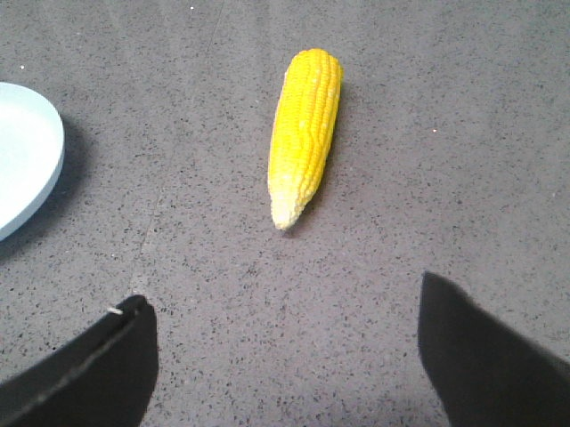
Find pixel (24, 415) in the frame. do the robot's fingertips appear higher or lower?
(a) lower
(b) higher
(b) higher

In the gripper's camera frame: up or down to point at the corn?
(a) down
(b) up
(b) up

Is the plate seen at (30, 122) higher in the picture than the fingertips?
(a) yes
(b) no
(a) yes

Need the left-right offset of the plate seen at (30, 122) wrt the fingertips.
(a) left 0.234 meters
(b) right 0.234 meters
(a) left 0.234 meters

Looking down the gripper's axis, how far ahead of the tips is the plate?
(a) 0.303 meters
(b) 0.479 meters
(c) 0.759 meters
(a) 0.303 meters

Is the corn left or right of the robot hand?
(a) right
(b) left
(a) right

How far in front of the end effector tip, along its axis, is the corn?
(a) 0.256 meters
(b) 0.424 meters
(a) 0.256 meters

